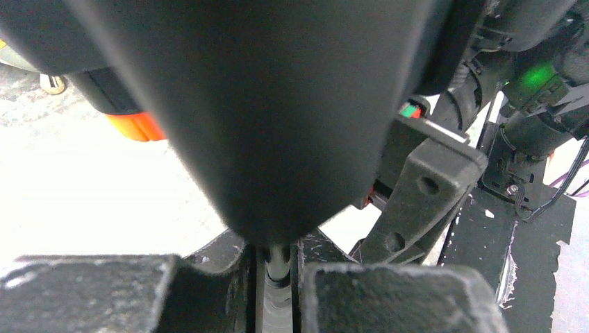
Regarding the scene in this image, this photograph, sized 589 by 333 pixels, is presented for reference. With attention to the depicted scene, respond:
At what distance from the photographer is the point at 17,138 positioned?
36.2cm

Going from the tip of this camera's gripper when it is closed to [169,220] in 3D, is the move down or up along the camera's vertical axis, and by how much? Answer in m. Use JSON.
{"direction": "down", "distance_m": 0.040}

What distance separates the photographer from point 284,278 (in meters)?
0.126

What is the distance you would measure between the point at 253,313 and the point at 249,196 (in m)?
0.045

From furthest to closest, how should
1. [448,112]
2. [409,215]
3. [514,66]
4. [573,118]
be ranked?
1. [573,118]
2. [514,66]
3. [448,112]
4. [409,215]

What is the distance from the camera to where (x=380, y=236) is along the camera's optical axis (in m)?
0.133

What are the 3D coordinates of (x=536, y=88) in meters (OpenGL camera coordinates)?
(0.152, 0.050, -0.186)

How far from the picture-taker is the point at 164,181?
0.348m

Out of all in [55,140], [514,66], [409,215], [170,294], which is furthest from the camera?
[55,140]

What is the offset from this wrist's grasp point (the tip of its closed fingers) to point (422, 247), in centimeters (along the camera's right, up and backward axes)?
(7.2, -2.3, -0.3)

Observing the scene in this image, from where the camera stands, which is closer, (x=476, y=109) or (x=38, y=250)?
(x=476, y=109)

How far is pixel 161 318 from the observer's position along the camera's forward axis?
0.036 metres

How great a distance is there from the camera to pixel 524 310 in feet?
0.991

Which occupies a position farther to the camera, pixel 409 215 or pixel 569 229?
pixel 569 229

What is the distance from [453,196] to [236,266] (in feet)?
0.250

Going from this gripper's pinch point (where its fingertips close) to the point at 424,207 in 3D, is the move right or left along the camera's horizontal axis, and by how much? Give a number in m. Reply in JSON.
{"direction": "right", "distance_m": 0.056}

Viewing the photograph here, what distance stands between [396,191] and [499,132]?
370mm

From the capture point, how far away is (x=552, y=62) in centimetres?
17.4

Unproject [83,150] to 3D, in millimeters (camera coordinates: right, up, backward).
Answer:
(-255, 21, -360)

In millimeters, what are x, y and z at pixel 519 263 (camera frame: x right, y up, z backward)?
(248, -104, -325)

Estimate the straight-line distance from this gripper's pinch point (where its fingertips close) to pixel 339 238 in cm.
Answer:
19.9

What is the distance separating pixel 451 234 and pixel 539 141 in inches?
6.35

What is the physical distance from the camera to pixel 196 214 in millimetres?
332

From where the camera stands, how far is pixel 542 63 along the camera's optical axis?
0.179 metres

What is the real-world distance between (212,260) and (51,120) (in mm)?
428

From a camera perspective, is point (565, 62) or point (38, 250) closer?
point (565, 62)

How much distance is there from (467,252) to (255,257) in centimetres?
32.2
